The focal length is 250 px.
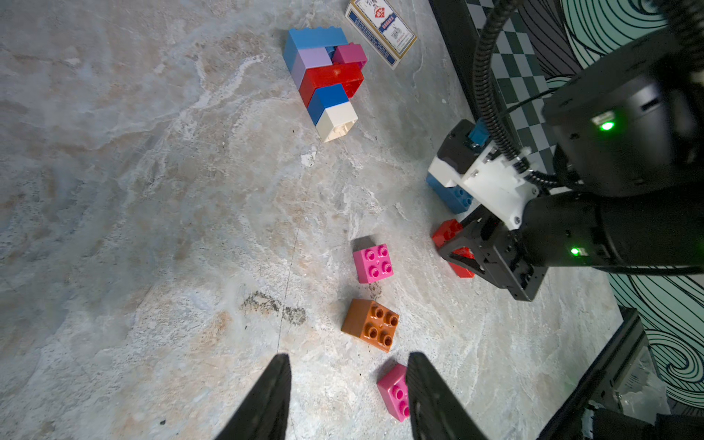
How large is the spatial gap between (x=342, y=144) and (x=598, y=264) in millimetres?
241

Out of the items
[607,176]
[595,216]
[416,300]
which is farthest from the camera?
[416,300]

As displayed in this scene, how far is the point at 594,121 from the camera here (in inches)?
5.40

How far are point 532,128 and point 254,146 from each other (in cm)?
42.6

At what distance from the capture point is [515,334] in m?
0.347

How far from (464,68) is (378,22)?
166 millimetres

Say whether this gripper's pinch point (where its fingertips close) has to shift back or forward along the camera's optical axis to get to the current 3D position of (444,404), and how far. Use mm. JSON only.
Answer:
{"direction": "back", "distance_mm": 27}

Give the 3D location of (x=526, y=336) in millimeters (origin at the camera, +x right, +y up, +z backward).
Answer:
(259, -152, -356)

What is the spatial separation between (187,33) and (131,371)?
0.269 m

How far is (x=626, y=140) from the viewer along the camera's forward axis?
0.436 feet

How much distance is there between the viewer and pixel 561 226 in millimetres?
194

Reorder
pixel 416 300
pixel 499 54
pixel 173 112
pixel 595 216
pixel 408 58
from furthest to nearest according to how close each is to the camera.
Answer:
pixel 499 54
pixel 408 58
pixel 416 300
pixel 173 112
pixel 595 216

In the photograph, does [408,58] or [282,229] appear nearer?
[282,229]

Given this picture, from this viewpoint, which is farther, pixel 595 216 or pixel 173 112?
pixel 173 112

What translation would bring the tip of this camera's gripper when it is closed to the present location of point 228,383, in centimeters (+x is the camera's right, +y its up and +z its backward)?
(-9.3, -6.6, -9.7)

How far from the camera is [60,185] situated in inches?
6.79

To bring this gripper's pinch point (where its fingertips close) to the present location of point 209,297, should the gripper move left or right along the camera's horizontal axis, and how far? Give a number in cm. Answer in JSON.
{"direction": "left", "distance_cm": 11.1}

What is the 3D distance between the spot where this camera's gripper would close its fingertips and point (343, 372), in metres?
0.158

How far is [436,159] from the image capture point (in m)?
0.239

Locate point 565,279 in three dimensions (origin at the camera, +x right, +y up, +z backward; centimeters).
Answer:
(38.3, -9.2, -43.2)

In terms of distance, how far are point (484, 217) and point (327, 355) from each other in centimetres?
19.4

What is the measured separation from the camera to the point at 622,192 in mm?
150

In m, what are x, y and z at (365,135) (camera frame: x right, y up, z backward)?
(0.022, 0.100, -0.297)

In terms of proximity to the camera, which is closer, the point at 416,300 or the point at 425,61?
the point at 416,300

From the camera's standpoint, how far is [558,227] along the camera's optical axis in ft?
0.642

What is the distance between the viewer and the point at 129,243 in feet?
0.600

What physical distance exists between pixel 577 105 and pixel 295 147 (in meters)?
0.217
